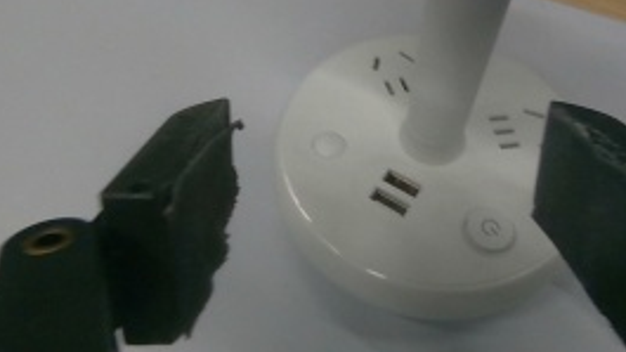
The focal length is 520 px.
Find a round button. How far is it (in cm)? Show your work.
Location: (490, 232)
Edges: (466, 230), (513, 230)
Apparent size = 513 − 466 = 47 px
Real size ≈ 1.5 cm
Distance = focal length × real size / apparent size = 520 × 1.5 / 47 = 16.6 cm
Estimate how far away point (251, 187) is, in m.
0.213
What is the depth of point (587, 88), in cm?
24.6
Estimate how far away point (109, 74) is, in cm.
25.2
